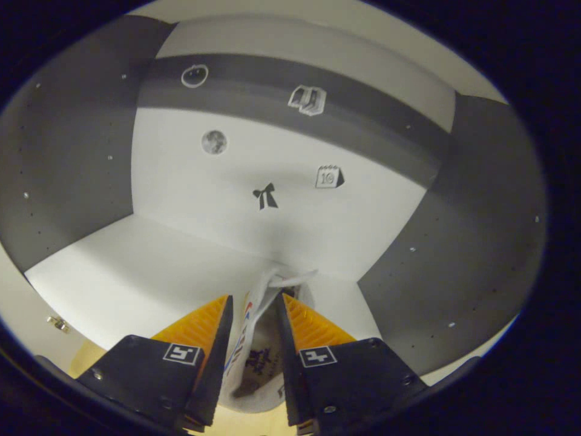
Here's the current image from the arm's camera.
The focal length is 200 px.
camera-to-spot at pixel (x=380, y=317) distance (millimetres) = 241
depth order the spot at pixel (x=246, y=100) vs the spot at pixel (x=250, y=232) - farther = spot at pixel (x=250, y=232)
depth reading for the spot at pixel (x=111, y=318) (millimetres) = 104
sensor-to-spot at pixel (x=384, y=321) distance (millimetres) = 229
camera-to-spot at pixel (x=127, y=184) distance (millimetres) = 252
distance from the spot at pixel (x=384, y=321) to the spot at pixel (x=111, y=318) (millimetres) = 350
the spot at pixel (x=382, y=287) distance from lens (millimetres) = 278
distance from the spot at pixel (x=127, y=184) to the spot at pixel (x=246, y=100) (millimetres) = 265
